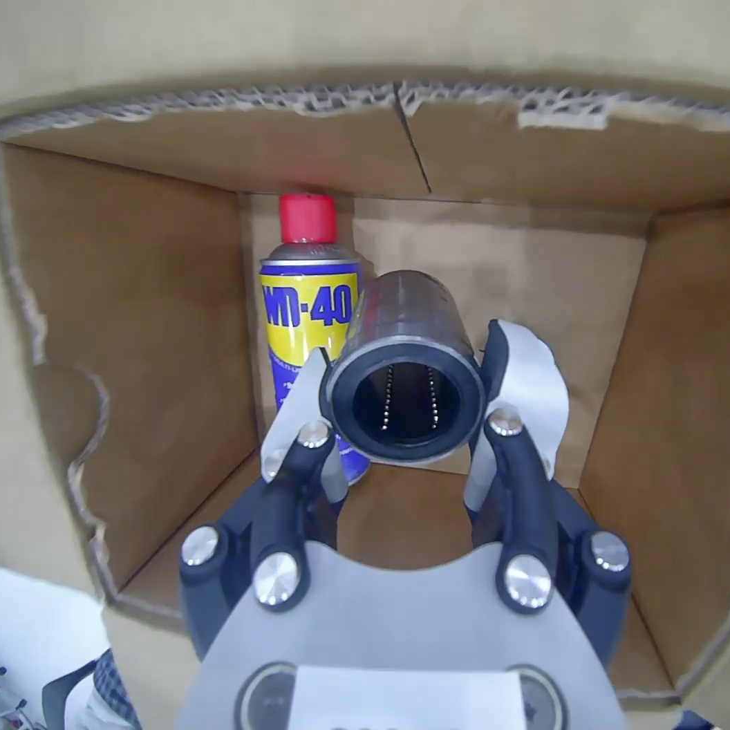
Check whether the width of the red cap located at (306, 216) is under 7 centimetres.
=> Yes
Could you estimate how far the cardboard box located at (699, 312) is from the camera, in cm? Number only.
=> 15.9
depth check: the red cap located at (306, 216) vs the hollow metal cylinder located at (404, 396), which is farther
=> red cap
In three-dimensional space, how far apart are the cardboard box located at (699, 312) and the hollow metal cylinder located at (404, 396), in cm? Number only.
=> 16.2
